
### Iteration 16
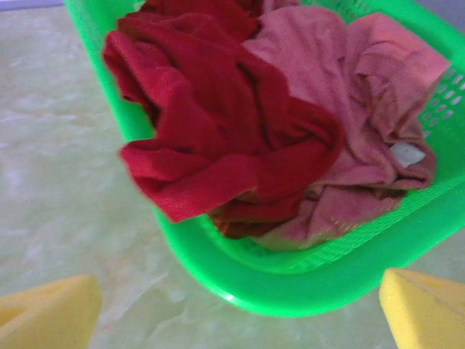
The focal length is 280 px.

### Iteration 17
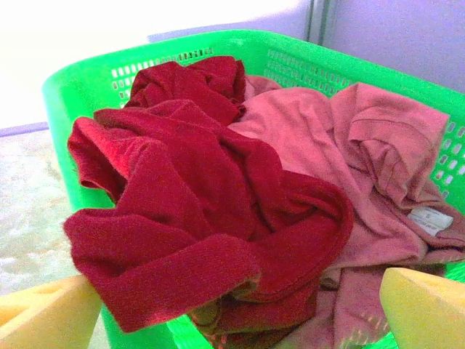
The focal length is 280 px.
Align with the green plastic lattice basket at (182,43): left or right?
left
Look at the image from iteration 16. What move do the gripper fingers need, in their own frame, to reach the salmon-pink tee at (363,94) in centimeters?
right by 11.4 cm, up by 3.1 cm, forward by 19.1 cm
